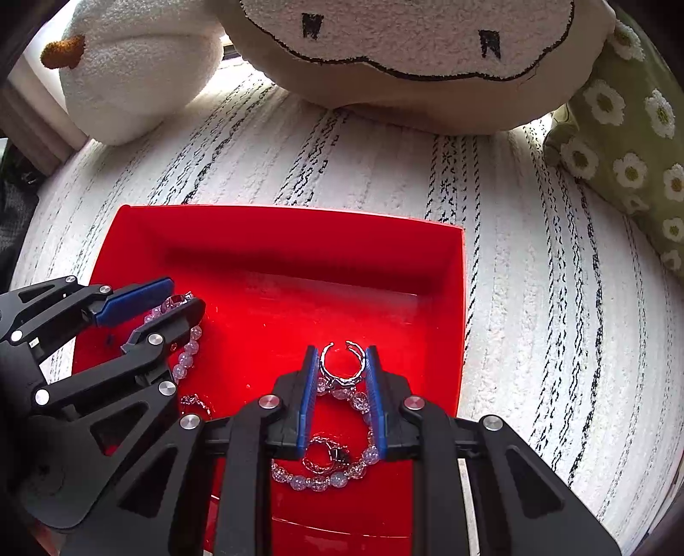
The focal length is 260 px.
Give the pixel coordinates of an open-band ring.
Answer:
(343, 362)

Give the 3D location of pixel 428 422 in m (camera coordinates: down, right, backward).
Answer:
(0.039, 0.025, -0.065)

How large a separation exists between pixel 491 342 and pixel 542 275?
68 millimetres

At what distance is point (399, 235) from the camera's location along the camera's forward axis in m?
0.115

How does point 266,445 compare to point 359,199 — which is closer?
point 266,445

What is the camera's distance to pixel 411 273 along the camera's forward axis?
0.460 ft

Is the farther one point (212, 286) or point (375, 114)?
point (375, 114)

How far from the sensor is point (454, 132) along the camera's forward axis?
0.604ft

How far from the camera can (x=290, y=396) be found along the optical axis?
84 millimetres

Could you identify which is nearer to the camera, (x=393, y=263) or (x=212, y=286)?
(x=393, y=263)

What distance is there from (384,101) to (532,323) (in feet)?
0.644

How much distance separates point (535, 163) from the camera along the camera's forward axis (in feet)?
0.595

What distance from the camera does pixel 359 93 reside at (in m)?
0.166

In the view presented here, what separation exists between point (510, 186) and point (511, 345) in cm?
12.9

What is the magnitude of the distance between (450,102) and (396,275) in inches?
5.56

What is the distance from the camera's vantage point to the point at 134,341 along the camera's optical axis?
89 millimetres

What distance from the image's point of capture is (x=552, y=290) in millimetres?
144

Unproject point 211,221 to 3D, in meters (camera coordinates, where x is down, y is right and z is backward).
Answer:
(-0.035, -0.070, -0.129)
